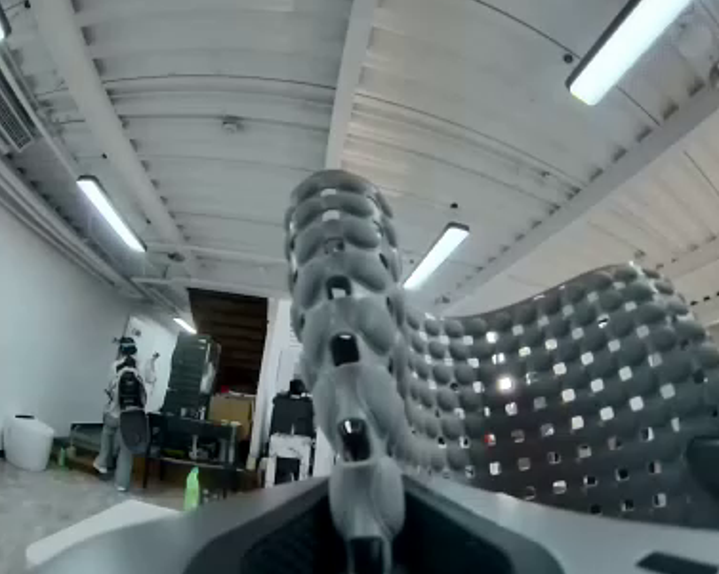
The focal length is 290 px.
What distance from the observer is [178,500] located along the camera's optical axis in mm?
2119

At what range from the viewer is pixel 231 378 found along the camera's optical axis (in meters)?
4.412

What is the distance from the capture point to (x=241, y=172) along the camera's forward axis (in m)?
2.220

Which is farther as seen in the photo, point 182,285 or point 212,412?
point 182,285

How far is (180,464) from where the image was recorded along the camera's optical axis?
2562 millimetres

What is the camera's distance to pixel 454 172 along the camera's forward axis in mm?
2046

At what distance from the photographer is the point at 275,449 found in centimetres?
268.5

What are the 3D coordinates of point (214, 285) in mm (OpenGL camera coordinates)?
(-1961, 66, -3718)

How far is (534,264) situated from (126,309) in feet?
19.448

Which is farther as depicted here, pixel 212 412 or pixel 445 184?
pixel 212 412

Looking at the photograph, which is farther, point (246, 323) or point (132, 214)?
point (246, 323)

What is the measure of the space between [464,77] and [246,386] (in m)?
4.715

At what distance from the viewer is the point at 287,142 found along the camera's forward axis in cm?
195.3

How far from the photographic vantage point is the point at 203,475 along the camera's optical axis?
8.505 ft

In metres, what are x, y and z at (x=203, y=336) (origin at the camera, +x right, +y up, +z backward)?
(-2.141, -0.626, -3.635)

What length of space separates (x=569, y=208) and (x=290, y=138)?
217.8 cm

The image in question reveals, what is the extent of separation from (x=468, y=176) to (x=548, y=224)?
0.882 m

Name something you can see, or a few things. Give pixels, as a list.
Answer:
- mat (584, 391)
